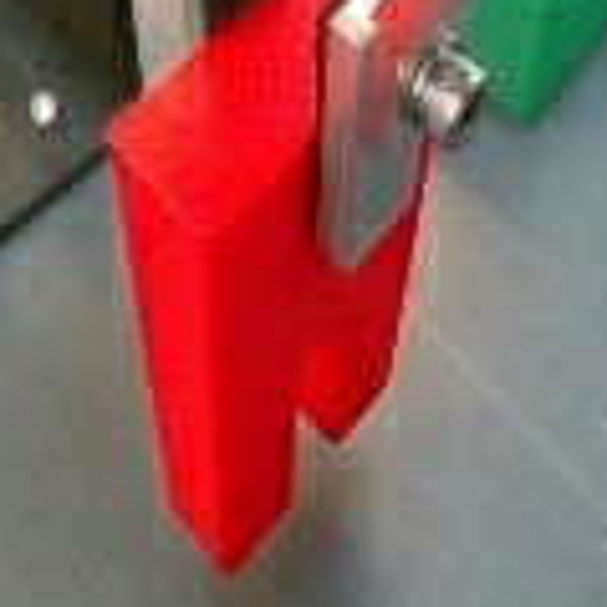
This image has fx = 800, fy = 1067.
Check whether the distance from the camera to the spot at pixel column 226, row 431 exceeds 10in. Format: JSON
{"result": false}
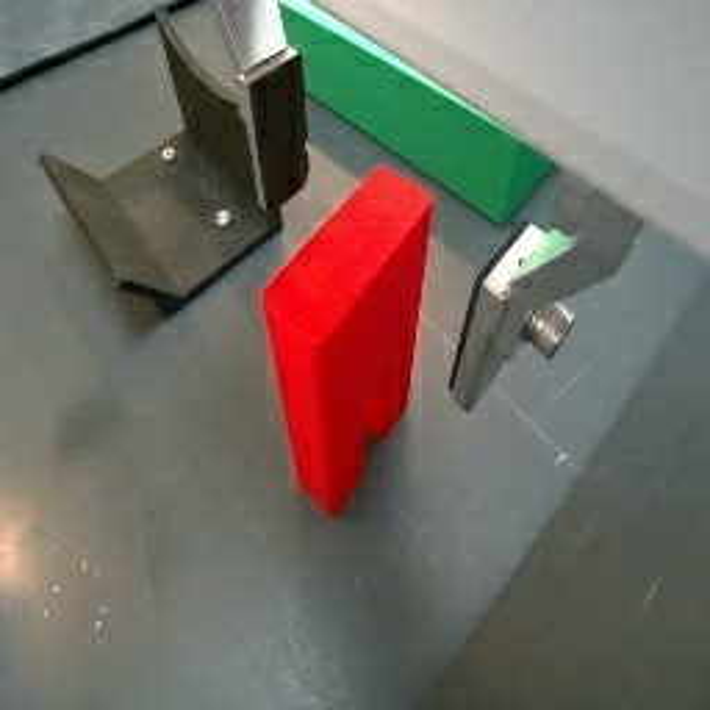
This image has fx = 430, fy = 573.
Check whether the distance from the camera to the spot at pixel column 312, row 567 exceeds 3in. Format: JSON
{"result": true}
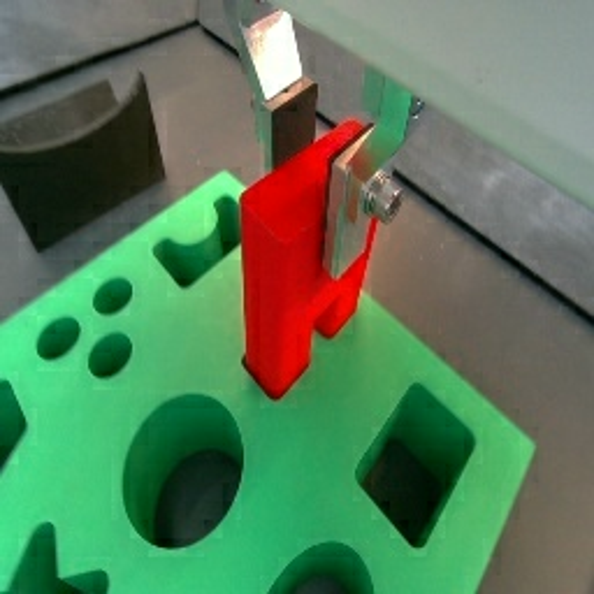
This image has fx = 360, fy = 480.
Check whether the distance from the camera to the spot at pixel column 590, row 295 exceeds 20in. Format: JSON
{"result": false}
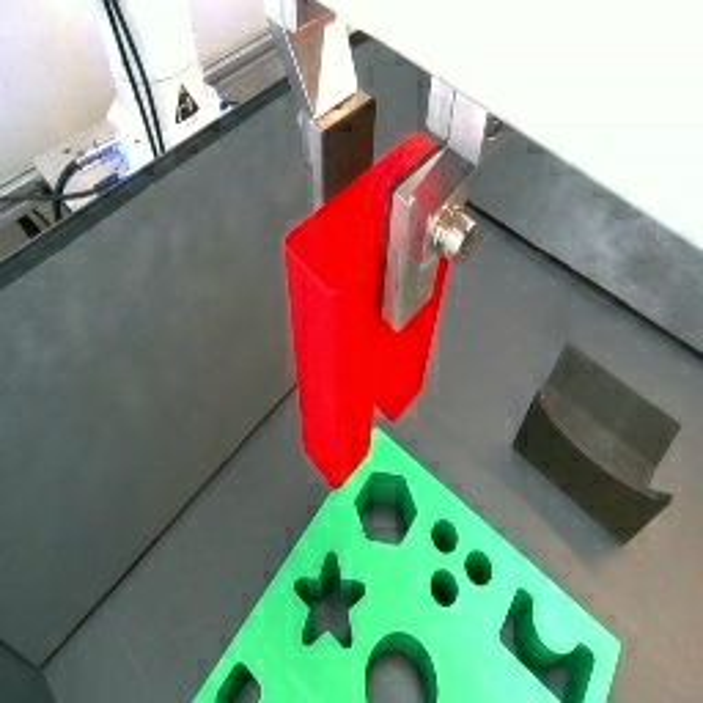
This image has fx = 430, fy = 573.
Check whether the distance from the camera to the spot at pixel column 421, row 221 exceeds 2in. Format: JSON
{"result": true}
